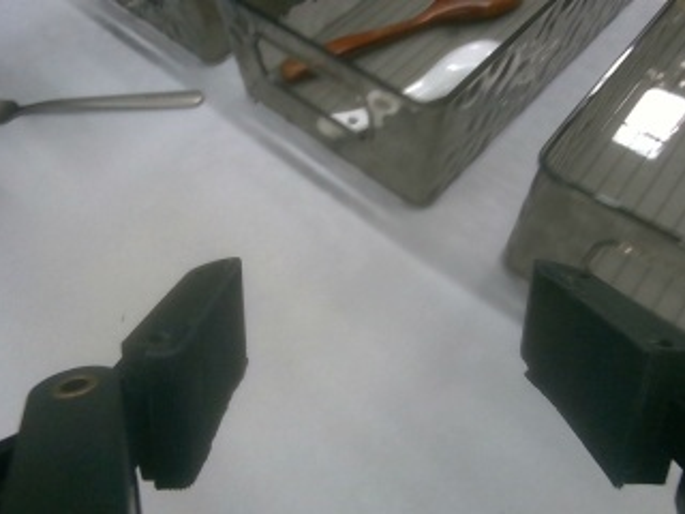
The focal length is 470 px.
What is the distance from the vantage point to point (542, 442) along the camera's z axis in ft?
0.644

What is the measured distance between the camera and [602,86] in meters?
0.188

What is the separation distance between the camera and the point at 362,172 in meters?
0.269

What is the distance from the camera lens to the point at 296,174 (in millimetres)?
273

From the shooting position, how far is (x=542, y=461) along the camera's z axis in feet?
0.633

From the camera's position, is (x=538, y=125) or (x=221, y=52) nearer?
(x=538, y=125)

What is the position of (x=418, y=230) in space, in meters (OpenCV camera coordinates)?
(0.041, -0.014, 0.250)

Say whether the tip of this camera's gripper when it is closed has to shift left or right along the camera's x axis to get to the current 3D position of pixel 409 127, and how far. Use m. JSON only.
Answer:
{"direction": "right", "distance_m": 0.021}

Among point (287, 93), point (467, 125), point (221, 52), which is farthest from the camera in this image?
point (221, 52)

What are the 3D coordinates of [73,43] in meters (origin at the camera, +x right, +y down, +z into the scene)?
(-0.203, -0.161, 0.349)

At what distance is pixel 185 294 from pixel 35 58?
36.2 centimetres

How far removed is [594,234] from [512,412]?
8.4 centimetres

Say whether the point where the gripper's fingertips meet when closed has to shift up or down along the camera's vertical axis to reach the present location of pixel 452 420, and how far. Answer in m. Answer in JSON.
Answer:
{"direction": "down", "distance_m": 0.065}

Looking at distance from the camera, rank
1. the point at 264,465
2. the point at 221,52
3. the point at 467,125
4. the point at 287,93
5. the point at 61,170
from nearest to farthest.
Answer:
the point at 264,465 < the point at 467,125 < the point at 287,93 < the point at 61,170 < the point at 221,52

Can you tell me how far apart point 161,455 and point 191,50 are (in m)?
0.320

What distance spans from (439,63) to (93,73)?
0.797 feet

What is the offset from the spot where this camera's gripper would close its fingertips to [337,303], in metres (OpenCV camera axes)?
(-0.011, 0.016, 0.121)

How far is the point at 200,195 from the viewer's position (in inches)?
10.71

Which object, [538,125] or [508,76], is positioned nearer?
[508,76]

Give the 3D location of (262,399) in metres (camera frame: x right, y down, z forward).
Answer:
(-0.037, 0.066, 0.214)

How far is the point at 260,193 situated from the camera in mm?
269

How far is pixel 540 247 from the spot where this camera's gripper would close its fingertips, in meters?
0.119

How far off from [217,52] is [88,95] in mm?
95

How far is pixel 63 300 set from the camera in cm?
24.7

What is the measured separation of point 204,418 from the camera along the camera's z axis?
0.076 m

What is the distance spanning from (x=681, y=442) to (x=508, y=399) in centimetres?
14.4

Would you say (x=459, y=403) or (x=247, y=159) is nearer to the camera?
(x=459, y=403)
